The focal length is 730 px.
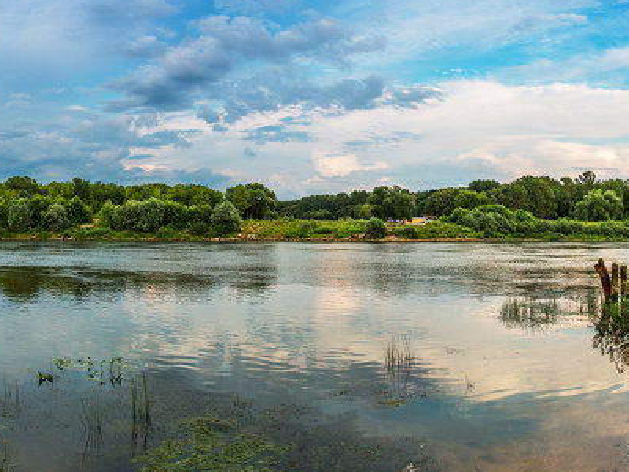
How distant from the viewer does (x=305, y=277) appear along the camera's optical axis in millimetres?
45653

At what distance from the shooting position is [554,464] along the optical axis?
11.3 meters

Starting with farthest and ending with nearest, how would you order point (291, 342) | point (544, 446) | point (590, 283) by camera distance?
point (590, 283) → point (291, 342) → point (544, 446)

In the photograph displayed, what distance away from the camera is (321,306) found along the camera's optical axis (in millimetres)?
30474

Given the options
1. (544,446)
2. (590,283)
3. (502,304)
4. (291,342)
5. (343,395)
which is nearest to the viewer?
(544,446)

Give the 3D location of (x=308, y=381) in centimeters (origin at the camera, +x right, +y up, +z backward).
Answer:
(-27, -310, -1590)

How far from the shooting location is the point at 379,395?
48.9ft

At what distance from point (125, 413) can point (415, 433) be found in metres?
4.88

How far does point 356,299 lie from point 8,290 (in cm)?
1642

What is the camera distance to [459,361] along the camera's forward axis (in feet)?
62.4

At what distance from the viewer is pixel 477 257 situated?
74.7m

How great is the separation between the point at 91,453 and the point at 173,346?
9.27 meters

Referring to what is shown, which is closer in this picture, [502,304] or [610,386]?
[610,386]

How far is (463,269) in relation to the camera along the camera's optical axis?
5506 centimetres

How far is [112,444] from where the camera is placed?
35.3ft

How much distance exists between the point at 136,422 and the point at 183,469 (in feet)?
7.55

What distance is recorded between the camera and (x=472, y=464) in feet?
36.2

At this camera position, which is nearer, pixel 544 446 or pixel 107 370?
pixel 544 446

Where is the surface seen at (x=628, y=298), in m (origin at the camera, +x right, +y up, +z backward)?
(8.36, -1.78, -23.25)

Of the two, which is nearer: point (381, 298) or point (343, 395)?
point (343, 395)

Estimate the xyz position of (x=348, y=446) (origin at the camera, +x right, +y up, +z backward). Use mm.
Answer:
(389, -3209, -11516)

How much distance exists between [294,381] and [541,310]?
619 inches

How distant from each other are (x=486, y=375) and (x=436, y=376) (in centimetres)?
119
